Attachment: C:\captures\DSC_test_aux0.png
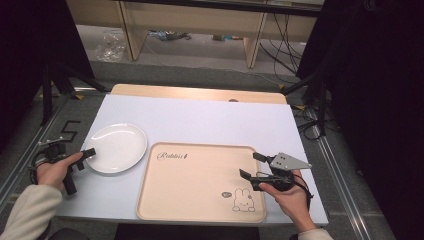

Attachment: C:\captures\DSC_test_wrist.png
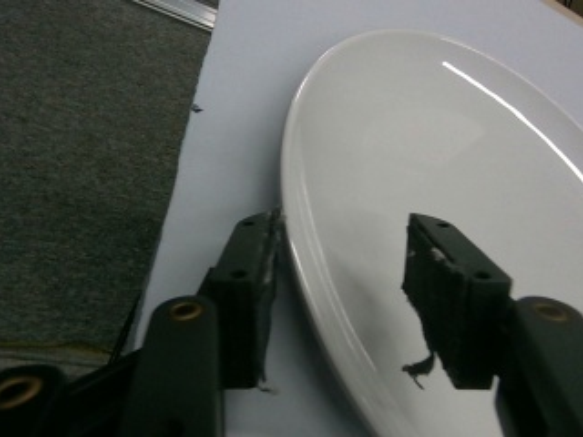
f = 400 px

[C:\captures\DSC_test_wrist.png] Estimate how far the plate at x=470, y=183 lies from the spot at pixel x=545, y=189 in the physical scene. 5.4 cm
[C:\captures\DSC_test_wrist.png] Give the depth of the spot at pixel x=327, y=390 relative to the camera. 10.0 cm
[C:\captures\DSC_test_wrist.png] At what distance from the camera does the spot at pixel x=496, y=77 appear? 20.4 cm
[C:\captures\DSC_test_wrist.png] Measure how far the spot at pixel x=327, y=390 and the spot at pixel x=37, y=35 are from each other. 99.3 cm
